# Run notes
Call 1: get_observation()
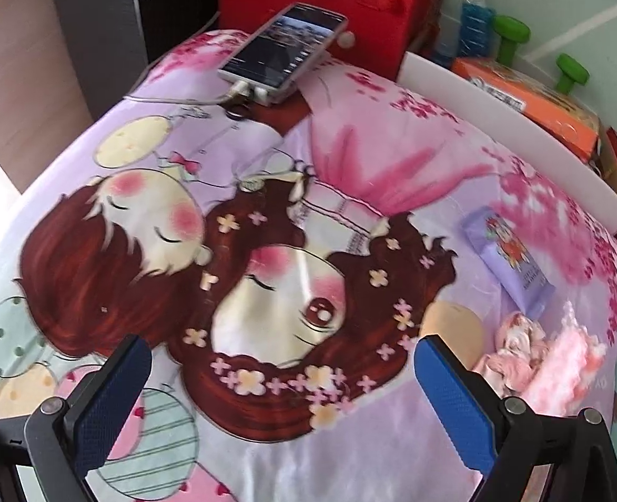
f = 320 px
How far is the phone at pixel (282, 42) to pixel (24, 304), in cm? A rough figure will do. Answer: 34
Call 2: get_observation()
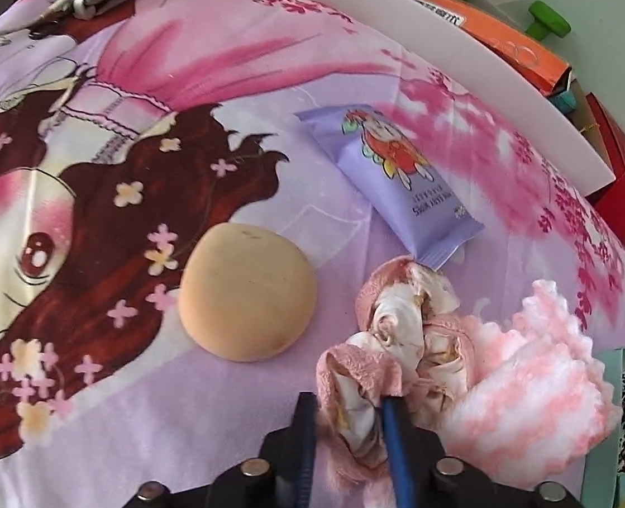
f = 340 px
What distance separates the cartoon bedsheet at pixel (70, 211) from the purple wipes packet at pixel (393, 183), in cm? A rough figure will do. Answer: 14
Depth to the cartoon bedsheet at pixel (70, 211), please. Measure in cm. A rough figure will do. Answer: 12
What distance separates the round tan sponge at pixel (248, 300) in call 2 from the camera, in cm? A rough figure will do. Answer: 11
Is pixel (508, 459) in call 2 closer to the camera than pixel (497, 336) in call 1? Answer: yes
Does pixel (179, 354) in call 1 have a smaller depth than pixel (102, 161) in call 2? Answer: no
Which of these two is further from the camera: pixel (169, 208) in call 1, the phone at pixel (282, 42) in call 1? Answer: phone at pixel (282, 42) in call 1
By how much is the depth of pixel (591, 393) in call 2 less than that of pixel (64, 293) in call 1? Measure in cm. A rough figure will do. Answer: 9
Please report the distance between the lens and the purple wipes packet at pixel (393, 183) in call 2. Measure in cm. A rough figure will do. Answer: 15
